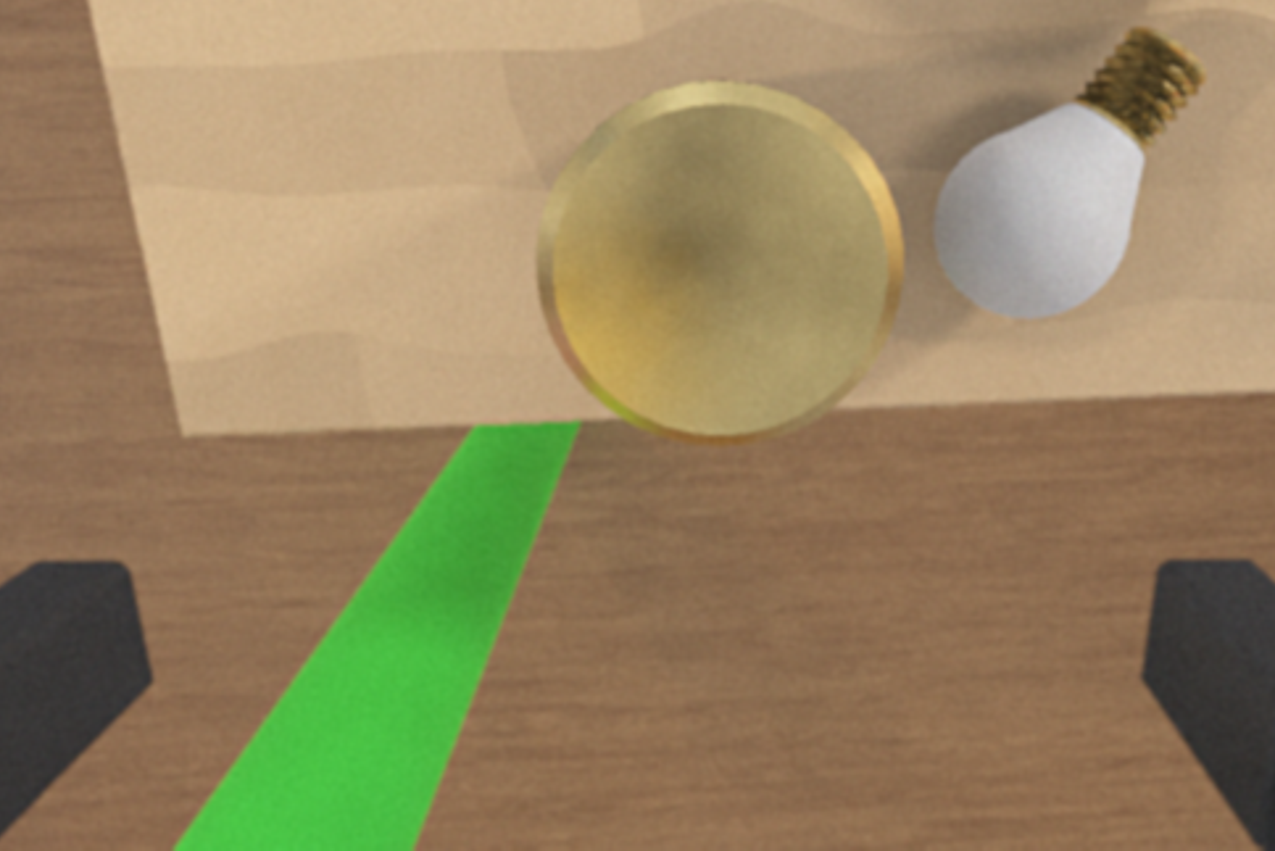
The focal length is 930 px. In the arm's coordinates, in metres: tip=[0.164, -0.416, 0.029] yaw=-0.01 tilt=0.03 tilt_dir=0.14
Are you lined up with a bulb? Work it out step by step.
Bulb: pixel (1062, 185)
Going straight down, the gripper lands at: (675, 380)
Gap right in the picture: about 0.099 m
Gap up in the picture: about 0.033 m
Picture right, in the arm's axes = (cos(yaw), sin(yaw)) = (cos(-0.01), sin(-0.01)) = (1.000, -0.010)
Picture up, in the arm's axes = (-sin(yaw), cos(yaw)) = (0.010, 1.000)
Move = gap right * picture right + gap up * picture up = 0.099 * (1.000, -0.010) + 0.033 * (0.010, 1.000) = (0.099, 0.032) m
New position = tip + move = (0.164, -0.416) + (0.099, 0.032) = (0.263, -0.384) m
Distance to move = sqrt(0.099^2 + 0.032^2) = 0.104 m
Lined up (within 0.02 m)? 0.104 >= 0.02, so no
